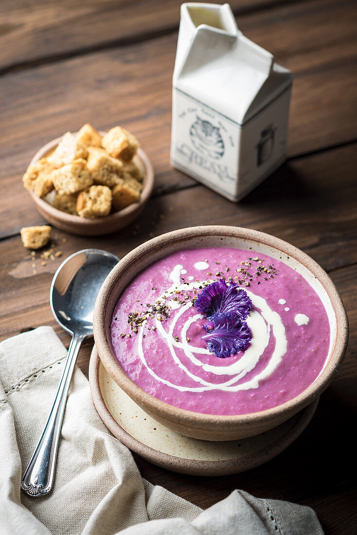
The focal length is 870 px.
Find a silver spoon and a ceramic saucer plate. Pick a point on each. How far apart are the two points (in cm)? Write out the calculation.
Silver spoon: pixel (79, 324), depth ≈ 56.1 cm
Ceramic saucer plate: pixel (182, 445), depth ≈ 50.2 cm
Gap across the image ≈ 9.4 cm
Depth gap = 56.1 − 50.2 = 5.9 cm
Total distance = √(gap across the image² + depth gap²) = √(9.4² + 5.9²) = 11.1 cm
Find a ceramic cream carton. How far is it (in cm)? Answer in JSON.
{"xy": [227, 104], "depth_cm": 59.3}
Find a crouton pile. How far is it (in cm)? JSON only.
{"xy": [90, 172], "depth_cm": 60.1}
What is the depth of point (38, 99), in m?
0.720
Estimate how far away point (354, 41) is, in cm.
77.1
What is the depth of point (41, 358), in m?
0.543
